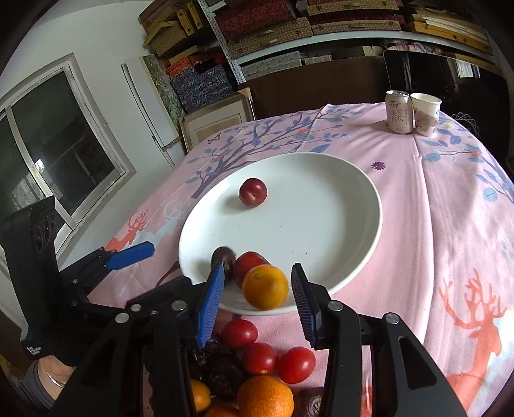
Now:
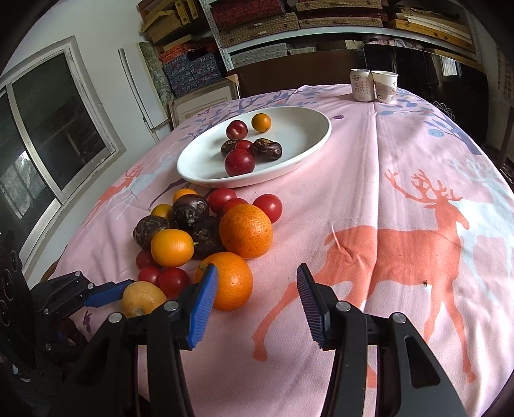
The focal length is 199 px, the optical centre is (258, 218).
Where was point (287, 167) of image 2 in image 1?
hidden
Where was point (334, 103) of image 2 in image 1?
[368, 137]
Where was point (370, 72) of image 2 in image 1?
[409, 97]
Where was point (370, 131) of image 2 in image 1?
[421, 196]
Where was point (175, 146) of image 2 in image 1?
[182, 192]
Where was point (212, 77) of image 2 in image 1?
[222, 91]
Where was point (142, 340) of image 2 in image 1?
on the gripper
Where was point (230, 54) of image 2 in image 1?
[240, 65]
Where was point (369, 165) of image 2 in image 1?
[424, 272]
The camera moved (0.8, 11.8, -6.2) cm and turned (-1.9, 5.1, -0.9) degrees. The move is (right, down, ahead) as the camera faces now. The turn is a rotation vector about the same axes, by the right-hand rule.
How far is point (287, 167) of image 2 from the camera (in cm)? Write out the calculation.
Same point in image 1: hidden, so can't triangulate
Depth ~ 21.6 cm
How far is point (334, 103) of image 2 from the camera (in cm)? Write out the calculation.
Same point in image 1: (368, 137)
Lens distortion: too large to triangulate
Depth ~ 42.1 cm
